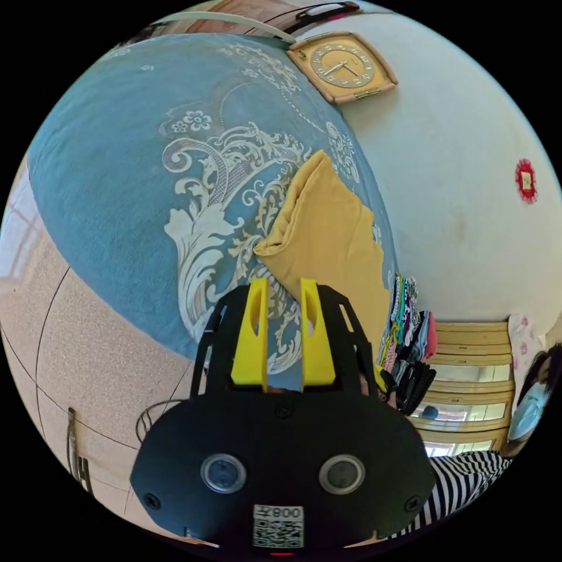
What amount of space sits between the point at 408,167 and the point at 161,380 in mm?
1515

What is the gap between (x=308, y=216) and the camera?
0.853ft

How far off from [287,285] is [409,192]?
3.187 feet

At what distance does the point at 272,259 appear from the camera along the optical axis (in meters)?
0.19

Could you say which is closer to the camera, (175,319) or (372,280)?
(175,319)

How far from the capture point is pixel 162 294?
0.384 ft

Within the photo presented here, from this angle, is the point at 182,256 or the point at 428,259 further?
the point at 428,259

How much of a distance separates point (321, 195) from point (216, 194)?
0.22 metres

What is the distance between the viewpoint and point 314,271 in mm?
266

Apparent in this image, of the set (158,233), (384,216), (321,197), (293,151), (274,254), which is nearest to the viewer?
(158,233)

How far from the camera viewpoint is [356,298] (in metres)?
0.41

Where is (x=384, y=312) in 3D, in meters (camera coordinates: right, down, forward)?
(0.454, 0.125, 0.641)

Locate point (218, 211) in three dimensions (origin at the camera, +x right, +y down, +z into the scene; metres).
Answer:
(-0.066, -0.075, 0.152)

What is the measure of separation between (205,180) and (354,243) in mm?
386

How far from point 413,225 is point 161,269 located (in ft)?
3.93

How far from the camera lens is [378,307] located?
1.894 feet

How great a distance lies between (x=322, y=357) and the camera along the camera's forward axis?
0.227 ft

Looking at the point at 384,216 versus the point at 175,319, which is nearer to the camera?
the point at 175,319

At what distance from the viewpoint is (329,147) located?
35.6 centimetres

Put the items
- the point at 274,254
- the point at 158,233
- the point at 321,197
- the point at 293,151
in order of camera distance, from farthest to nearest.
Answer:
the point at 321,197 > the point at 293,151 > the point at 274,254 > the point at 158,233

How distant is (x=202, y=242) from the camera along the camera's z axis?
0.14 meters

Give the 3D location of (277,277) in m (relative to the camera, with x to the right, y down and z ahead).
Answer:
(-0.006, -0.009, 0.205)

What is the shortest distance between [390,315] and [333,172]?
2.882 feet
